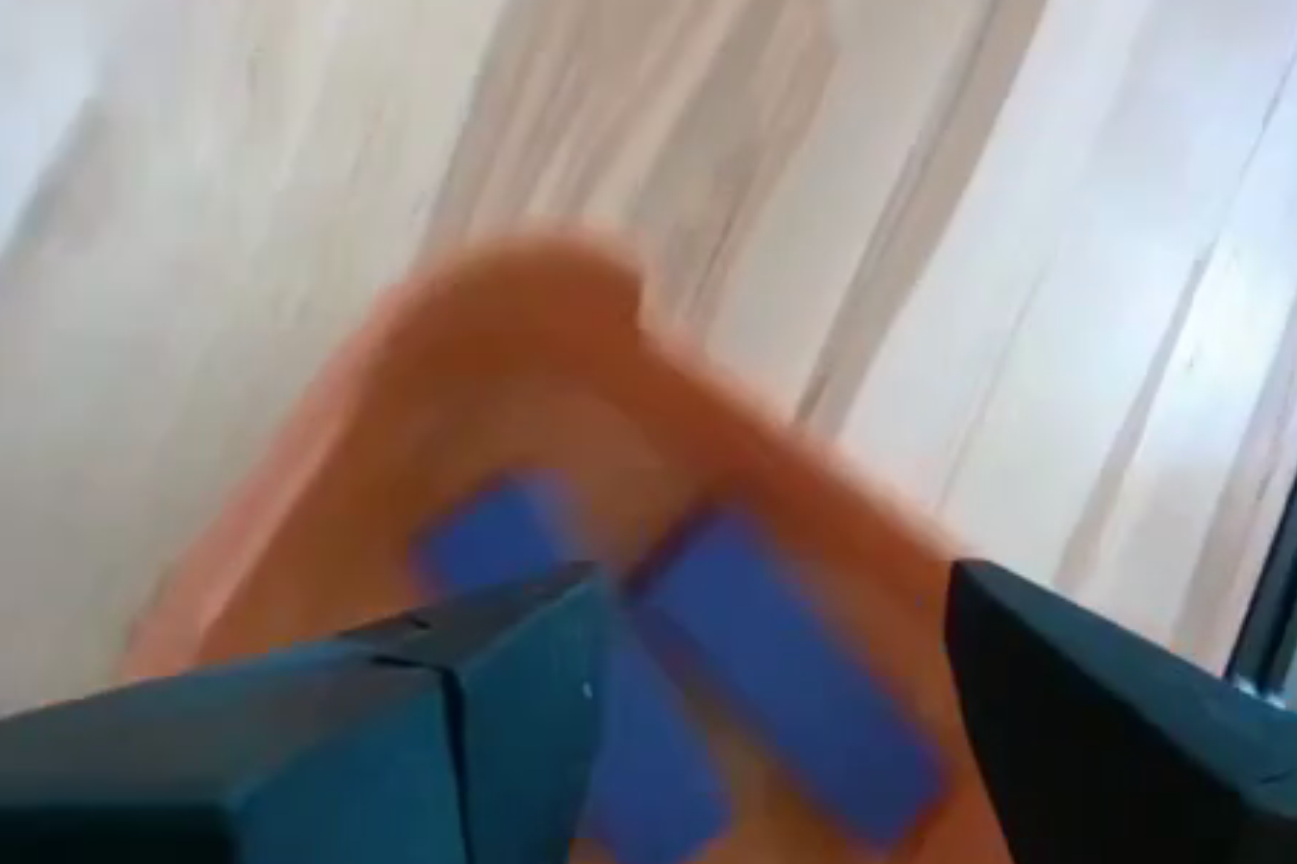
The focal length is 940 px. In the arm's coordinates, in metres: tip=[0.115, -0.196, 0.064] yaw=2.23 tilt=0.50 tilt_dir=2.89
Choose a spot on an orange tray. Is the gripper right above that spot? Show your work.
Orange tray: pixel (385, 449)
Going straight down, the gripper lands at: (603, 529)
Gap right in the picture: about -0.038 m
Gap up in the picture: about 0.016 m
Picture right, in the arm's axes = (cos(yaw), sin(yaw)) = (cos(2.23), sin(2.23)) = (-0.612, 0.790)
Picture up, in the arm's axes = (-sin(yaw), cos(yaw)) = (-0.790, -0.612)
Move = gap right * picture right + gap up * picture up = -0.038 * (-0.612, 0.790) + 0.016 * (-0.790, -0.612) = (0.011, -0.040) m
Target = tip + move = (0.115, -0.196) + (0.011, -0.040) = (0.126, -0.236) m
Length of the move = sqrt(0.011^2 + (-0.040)^2) = 0.041 m
Lined up (within 0.02 m)? 0.041 >= 0.02, so no
